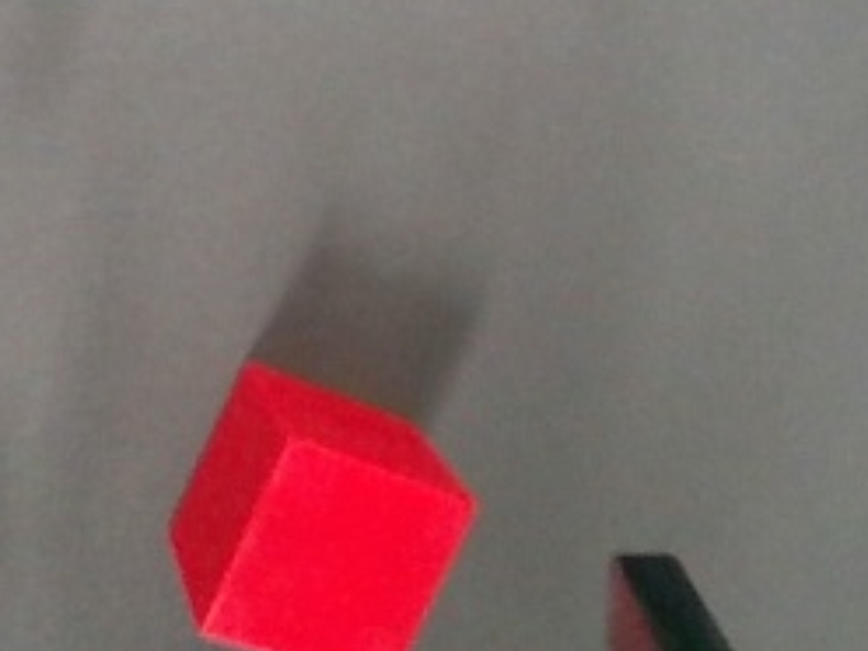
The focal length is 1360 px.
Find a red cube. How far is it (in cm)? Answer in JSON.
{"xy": [323, 516], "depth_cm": 20.7}
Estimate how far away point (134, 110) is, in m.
0.229
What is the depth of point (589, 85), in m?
0.245
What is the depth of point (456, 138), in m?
0.242
